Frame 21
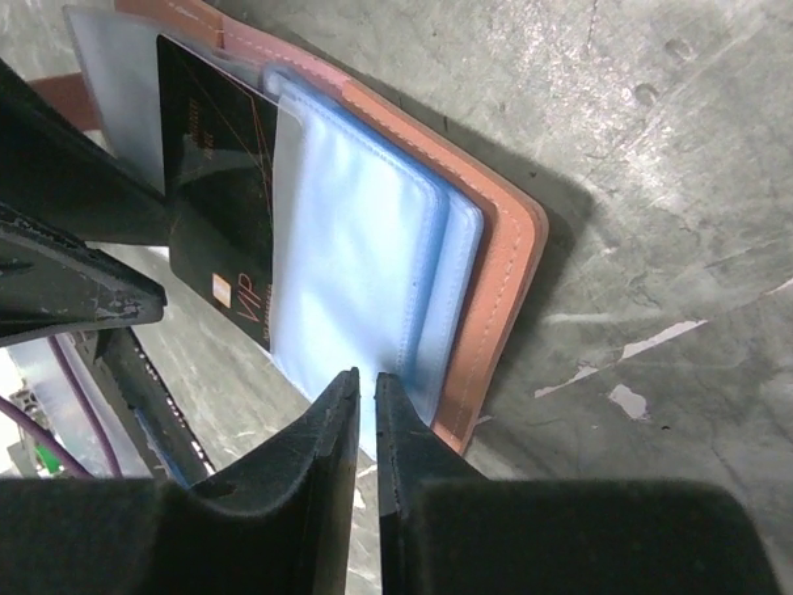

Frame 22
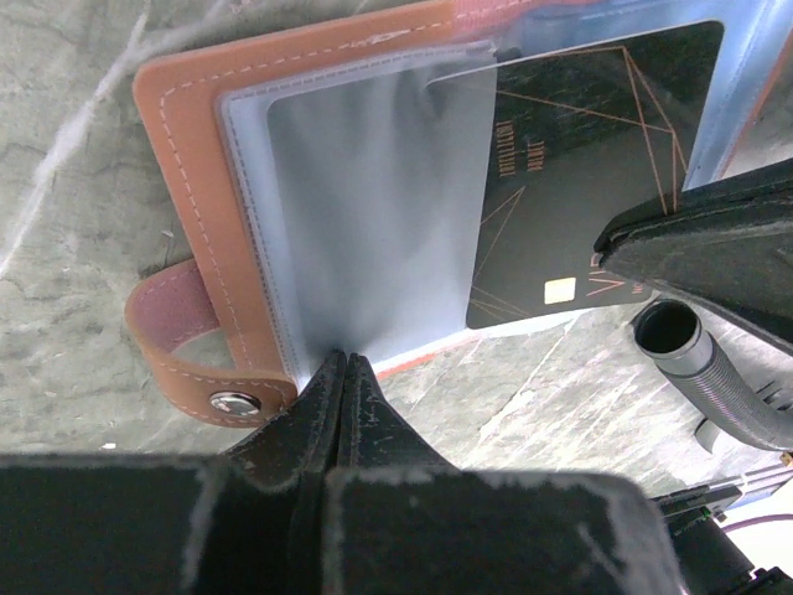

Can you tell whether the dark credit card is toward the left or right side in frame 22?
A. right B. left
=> A
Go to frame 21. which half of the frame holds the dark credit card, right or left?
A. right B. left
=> B
